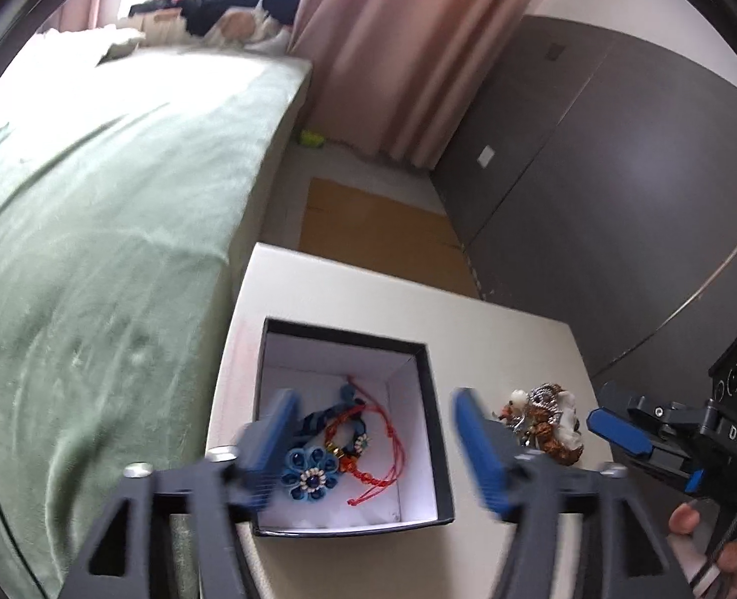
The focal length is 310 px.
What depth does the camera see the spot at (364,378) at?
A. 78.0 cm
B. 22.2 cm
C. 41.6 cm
B

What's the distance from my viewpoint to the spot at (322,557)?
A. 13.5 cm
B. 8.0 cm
A

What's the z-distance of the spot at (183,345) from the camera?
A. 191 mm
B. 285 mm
A

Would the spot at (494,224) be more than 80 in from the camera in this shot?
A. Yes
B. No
B

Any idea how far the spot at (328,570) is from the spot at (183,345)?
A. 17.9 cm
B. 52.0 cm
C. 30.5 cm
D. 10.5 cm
A

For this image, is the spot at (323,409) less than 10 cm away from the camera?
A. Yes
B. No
B

